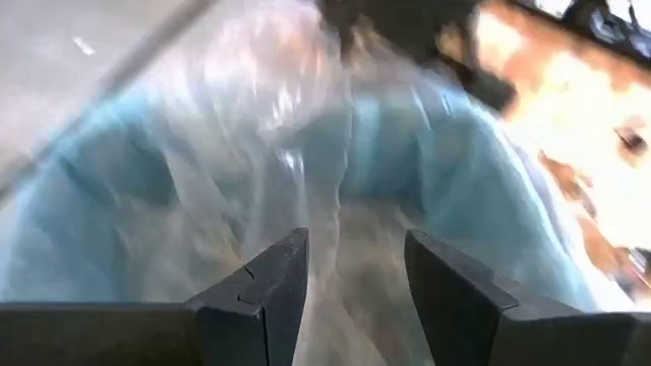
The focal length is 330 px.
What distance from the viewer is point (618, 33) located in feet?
1.81

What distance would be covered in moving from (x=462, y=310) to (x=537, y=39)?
2.169ft

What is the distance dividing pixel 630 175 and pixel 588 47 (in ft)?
0.79

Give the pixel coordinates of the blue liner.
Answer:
(153, 174)

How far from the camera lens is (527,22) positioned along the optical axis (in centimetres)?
57.6

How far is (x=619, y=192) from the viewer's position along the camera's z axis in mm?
468

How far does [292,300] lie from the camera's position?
79 millimetres

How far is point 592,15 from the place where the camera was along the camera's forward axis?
0.56m

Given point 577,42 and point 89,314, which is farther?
point 577,42

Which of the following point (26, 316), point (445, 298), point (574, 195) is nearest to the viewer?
point (26, 316)

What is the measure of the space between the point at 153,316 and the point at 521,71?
63.6 centimetres

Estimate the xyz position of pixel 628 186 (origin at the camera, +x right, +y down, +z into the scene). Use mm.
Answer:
(436, 0, 473)

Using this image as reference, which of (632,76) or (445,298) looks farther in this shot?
(632,76)

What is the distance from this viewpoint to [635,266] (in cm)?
43.3

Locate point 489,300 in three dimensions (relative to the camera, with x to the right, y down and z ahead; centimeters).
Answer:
(3.0, 2.1, 6.0)

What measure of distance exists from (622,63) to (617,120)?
123mm

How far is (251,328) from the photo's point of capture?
52 millimetres

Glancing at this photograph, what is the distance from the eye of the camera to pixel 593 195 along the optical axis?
0.46 meters
